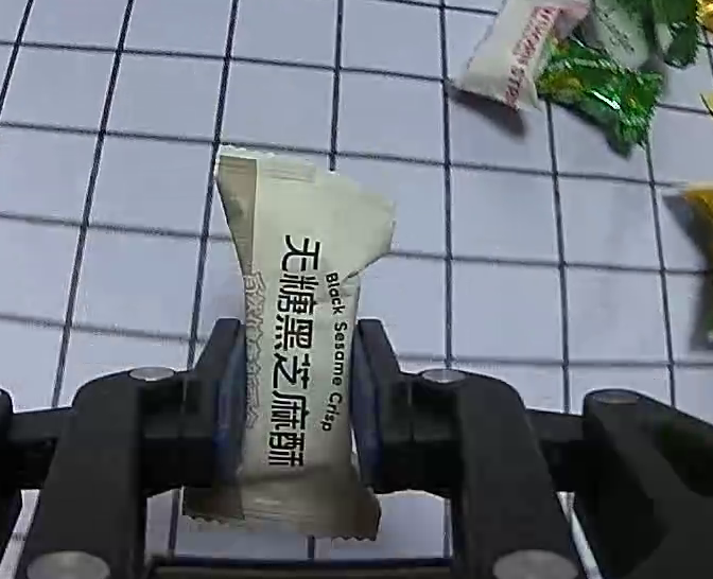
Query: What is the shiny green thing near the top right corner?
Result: It looks like a small sweet in a shiny green wrapper.
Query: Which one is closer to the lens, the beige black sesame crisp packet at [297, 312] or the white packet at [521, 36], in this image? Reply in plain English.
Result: The beige black sesame crisp packet, by the look of it.
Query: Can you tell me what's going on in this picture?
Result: A black two-jawed gripper is around a beige Black Sesame Crisp packet on a white surface with a dark grid, with other wrapped sweets at the upper right.
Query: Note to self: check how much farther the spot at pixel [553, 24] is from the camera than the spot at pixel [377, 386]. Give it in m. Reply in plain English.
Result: I'd say 0.166 metres.
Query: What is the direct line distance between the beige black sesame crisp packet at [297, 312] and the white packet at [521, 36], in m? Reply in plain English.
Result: About 0.185 metres.
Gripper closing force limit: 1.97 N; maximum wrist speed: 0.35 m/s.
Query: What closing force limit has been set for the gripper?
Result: The gripper's closing force limit is 1.97 N.
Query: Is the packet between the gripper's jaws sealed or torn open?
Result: It looks sealed.
